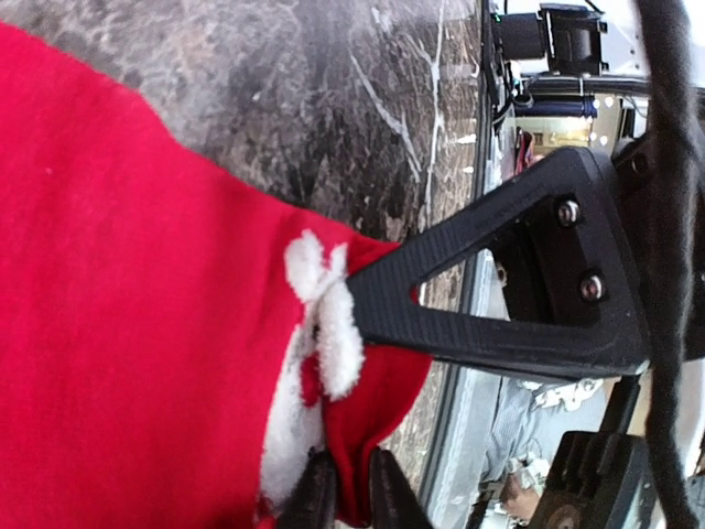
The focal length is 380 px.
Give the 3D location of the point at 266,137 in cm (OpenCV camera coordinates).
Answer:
(-1.6, -2.6, 7.2)

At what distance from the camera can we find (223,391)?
0.061 m

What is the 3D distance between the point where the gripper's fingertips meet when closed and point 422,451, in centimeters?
13.2

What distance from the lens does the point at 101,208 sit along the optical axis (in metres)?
0.041

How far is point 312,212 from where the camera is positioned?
0.279 feet

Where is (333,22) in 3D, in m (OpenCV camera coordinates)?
(-0.003, -0.067, 0.090)

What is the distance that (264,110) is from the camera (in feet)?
0.233

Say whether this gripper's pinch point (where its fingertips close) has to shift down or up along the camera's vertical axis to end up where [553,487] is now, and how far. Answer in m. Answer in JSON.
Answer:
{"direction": "down", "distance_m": 0.019}

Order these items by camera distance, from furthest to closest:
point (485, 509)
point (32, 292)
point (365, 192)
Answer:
point (485, 509) > point (365, 192) > point (32, 292)

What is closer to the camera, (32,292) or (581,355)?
(32,292)

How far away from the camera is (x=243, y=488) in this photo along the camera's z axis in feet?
0.213

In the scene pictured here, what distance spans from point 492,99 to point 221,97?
399 mm

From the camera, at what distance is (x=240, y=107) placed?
0.065 meters

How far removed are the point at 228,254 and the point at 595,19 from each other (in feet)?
1.484

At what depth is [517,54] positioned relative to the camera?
375 millimetres

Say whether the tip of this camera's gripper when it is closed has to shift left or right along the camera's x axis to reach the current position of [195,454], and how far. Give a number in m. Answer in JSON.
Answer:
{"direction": "left", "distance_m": 0.027}

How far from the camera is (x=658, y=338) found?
7.2 cm

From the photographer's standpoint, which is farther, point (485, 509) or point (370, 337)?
point (485, 509)

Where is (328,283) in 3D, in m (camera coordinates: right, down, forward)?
(-0.003, 0.004, 0.087)

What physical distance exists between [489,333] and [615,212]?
0.049 meters

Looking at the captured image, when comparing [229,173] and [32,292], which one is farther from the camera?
[229,173]

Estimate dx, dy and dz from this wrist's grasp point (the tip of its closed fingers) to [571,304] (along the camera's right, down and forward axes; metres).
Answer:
(0.062, -0.041, 0.003)

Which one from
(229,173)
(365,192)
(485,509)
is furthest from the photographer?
(485,509)

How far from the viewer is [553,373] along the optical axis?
86 mm

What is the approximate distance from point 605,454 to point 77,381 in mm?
121

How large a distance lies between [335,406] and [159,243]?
5.7cm

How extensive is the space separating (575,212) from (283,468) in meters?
0.096
